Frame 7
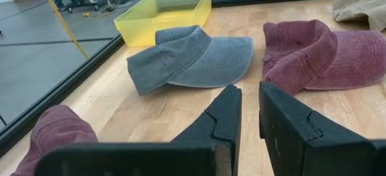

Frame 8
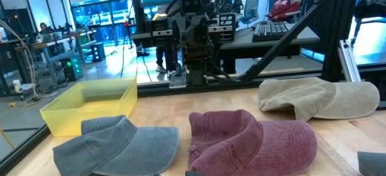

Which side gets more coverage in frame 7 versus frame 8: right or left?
left

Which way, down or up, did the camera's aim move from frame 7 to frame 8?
up

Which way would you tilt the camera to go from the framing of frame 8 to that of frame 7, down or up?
down

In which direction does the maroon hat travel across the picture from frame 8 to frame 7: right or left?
right

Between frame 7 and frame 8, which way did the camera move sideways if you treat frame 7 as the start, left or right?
right

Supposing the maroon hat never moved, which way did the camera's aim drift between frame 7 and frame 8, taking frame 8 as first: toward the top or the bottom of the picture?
the bottom

